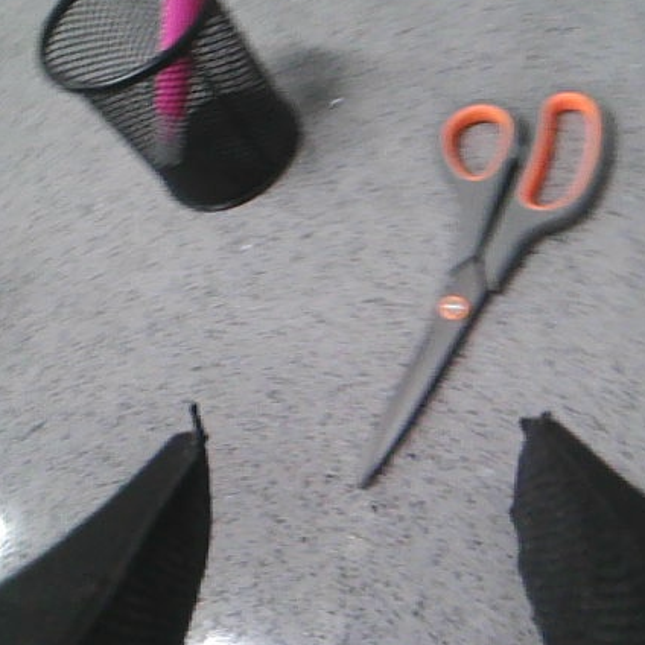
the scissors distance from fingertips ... 21 cm.
